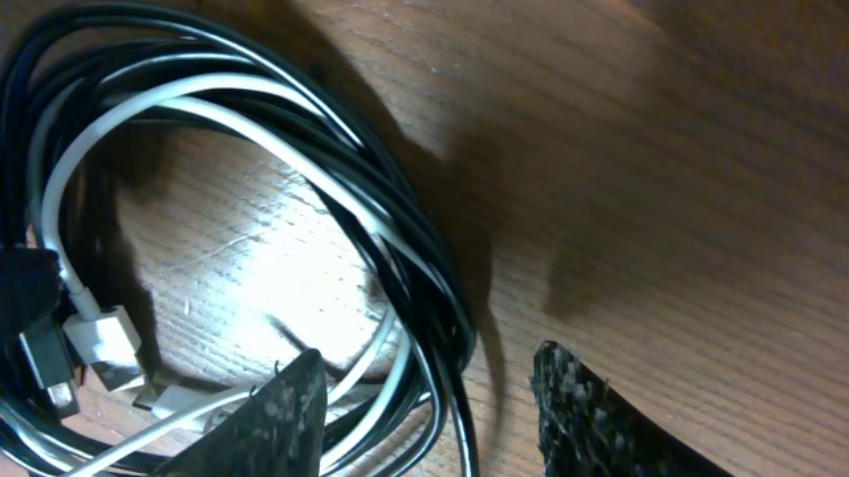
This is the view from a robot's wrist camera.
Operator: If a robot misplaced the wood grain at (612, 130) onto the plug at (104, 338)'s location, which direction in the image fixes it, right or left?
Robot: right
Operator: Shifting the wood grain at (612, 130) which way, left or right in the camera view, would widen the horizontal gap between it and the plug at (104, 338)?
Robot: right
